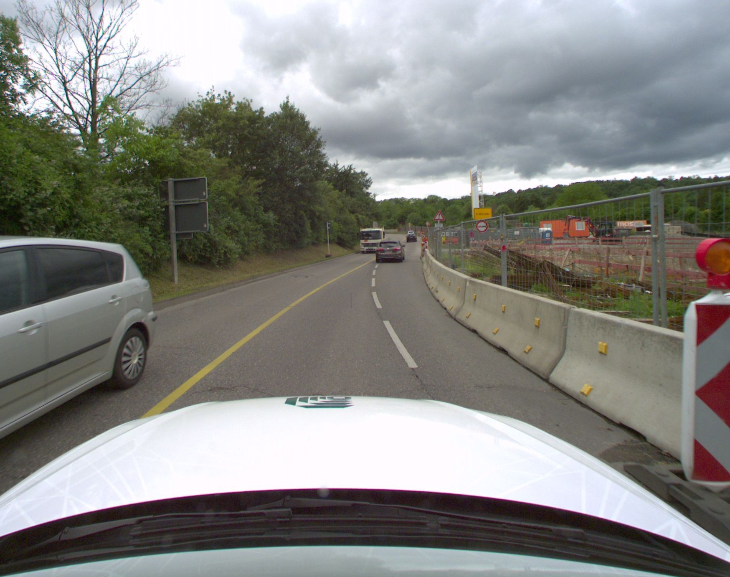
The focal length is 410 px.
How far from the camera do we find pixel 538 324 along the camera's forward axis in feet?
17.6

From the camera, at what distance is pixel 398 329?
725 cm

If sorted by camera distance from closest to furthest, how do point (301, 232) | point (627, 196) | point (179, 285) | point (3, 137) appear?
1. point (627, 196)
2. point (3, 137)
3. point (179, 285)
4. point (301, 232)

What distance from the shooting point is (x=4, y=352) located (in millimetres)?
2520

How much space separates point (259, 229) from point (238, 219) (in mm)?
3449

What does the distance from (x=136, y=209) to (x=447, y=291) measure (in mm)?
9396

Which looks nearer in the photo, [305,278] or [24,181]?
[24,181]

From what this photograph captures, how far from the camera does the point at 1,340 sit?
2.52 m

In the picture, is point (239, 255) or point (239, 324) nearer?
point (239, 324)

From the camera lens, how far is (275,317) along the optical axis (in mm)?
8278

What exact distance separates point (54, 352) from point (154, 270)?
6.23 ft

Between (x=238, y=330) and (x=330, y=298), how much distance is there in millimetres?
4243

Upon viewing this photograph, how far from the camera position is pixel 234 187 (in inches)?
808

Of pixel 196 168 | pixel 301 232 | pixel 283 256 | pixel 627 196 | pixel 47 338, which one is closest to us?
pixel 47 338

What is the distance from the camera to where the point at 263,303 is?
393 inches

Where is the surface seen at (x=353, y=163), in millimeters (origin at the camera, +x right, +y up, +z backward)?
(-1888, 18232, -58782)

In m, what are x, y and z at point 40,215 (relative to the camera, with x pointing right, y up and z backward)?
(-6.00, 1.30, -6.67)

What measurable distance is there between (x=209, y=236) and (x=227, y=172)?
911 cm

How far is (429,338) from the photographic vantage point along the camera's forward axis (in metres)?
6.79

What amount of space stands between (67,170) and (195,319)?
474 centimetres

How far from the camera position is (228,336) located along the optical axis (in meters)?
6.51

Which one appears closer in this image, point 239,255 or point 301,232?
point 239,255

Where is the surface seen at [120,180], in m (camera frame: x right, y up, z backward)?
(-8.12, 3.48, -12.20)
